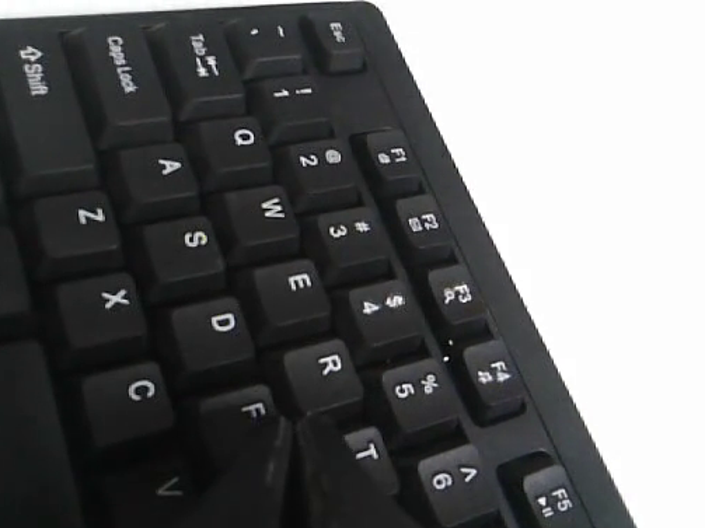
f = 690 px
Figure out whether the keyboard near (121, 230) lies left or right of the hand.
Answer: That's left.
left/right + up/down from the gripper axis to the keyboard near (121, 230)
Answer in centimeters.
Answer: You'd move 3.4 cm to the left and 3.9 cm up.
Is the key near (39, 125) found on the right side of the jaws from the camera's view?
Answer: no
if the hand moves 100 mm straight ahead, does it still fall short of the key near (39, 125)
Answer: no
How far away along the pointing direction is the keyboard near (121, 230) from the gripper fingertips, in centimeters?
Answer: Still 3.7 cm.
